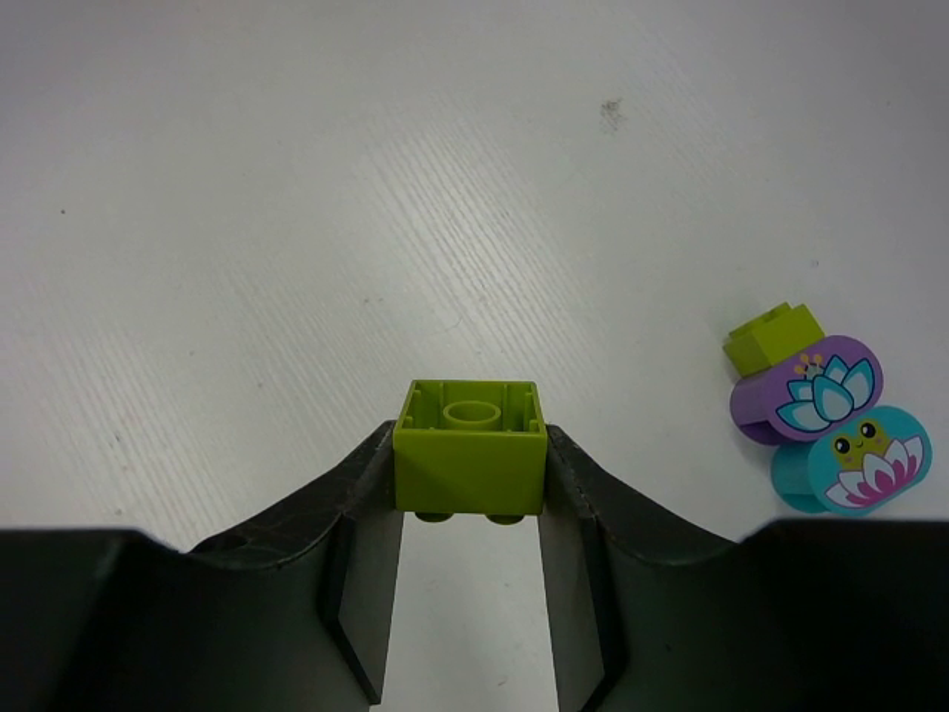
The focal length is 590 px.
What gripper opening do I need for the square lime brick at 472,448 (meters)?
It's about 0.03 m across.
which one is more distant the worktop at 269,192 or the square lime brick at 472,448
The worktop is the farther one.
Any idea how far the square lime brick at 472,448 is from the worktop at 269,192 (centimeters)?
About 25 cm, straight-line.
